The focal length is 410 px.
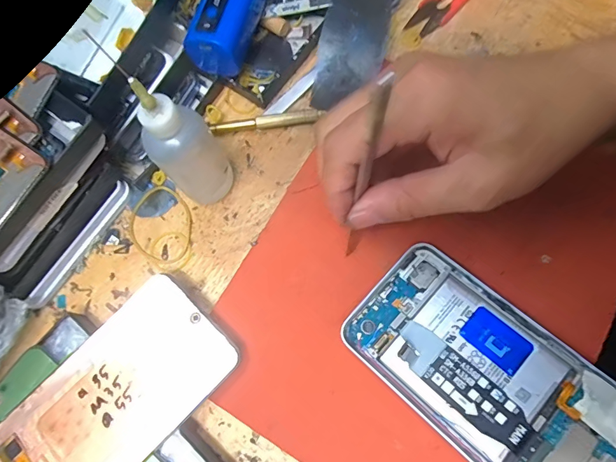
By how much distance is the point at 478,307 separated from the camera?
9.04 inches

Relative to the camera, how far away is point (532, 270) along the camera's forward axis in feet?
0.800

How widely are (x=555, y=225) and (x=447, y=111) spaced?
13.2 centimetres

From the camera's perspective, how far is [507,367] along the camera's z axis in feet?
0.708

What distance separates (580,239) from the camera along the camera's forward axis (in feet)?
0.809

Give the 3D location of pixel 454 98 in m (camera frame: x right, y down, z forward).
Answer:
(0.059, -0.054, 0.167)

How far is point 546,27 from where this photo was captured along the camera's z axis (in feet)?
0.974

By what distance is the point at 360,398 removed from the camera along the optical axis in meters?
0.233

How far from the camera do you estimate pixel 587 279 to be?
0.783 ft

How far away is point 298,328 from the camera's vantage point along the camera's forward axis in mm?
248

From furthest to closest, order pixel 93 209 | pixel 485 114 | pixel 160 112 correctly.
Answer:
pixel 93 209
pixel 160 112
pixel 485 114

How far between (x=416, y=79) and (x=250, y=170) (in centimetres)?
14.5

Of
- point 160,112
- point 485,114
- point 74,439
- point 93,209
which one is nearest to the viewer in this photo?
point 485,114

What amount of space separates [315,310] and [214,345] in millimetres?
63

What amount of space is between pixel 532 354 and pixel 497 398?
30mm

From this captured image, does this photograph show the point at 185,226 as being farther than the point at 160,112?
Yes

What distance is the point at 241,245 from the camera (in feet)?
0.888

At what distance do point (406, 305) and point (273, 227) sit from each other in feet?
0.317

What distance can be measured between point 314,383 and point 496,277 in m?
0.125

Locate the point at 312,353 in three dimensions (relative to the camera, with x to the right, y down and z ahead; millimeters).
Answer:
(3, 72, 243)

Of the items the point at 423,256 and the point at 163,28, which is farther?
the point at 163,28

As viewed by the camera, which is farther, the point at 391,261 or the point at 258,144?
the point at 258,144

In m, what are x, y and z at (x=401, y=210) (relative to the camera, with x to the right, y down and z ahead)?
(0.046, -0.010, 0.201)
